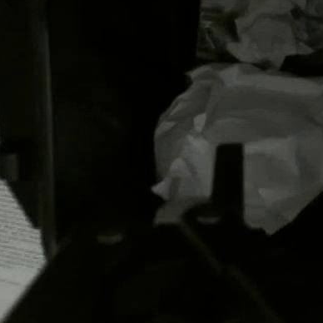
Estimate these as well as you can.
The spot at (153, 310) is how far from the camera?
~4.7 inches
Estimate depth: the spot at (248, 289).
~3.7 inches
What is the depth value of the spot at (34, 307)?
~3.9 inches
I need to know: is the spot at (204, 263) over 3 inches from the camera?
yep
Measure the spot at (153, 310) to the spot at (255, 287), straight line.
~1.2 inches
